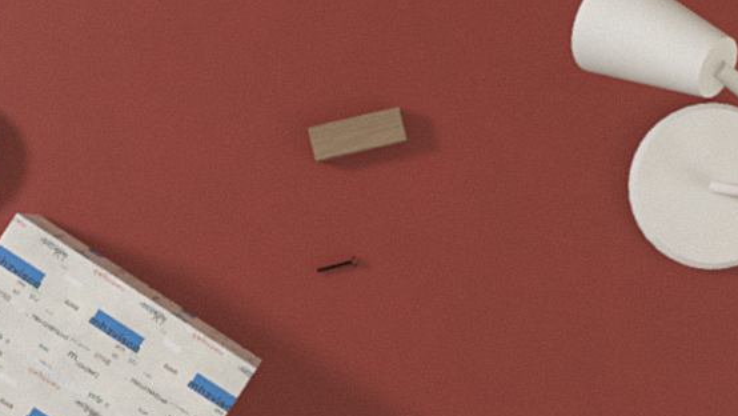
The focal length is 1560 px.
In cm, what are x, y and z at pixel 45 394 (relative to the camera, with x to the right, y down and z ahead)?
(-26.8, 15.4, 130.6)

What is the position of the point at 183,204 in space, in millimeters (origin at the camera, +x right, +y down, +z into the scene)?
(-166, -3, 1404)

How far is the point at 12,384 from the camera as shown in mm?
1305

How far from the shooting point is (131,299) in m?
1.309

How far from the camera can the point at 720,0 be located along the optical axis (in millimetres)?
1417

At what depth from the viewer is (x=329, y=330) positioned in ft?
4.608

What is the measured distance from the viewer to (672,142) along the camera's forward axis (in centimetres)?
139.5

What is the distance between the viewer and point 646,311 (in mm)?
1410

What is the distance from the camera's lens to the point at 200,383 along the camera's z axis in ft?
4.292

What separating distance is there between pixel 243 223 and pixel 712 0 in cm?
47.0

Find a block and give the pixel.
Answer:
(357, 134)

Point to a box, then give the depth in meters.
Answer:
(88, 364), 1.307 meters

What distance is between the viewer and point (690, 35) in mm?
969

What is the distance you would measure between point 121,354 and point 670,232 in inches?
19.45
